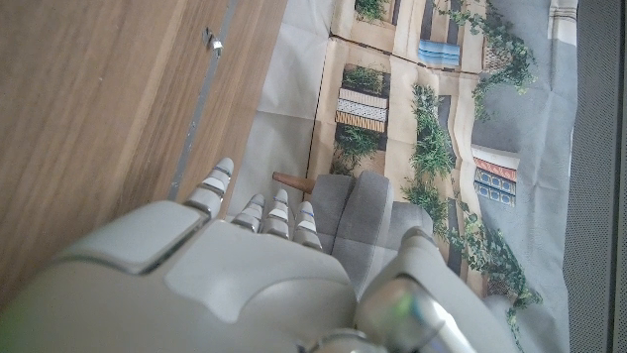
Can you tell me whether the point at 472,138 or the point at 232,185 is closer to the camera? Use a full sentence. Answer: Comparing how far the point at 472,138 and the point at 232,185 are from the camera, the nearer is the point at 232,185.
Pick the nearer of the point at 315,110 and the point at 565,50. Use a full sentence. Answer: Checking the point at 315,110 against the point at 565,50, the one with less depth is the point at 315,110.
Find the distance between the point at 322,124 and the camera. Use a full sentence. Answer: The point at 322,124 appears at a camera distance of 506mm.
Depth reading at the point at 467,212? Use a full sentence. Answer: The point at 467,212 has a depth from the camera of 513mm.
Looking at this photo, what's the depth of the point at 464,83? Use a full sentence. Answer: Measured from the camera, the point at 464,83 is 611mm away.
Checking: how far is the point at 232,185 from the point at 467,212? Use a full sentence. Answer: The 3D distance between the point at 232,185 and the point at 467,212 comes to 541mm.
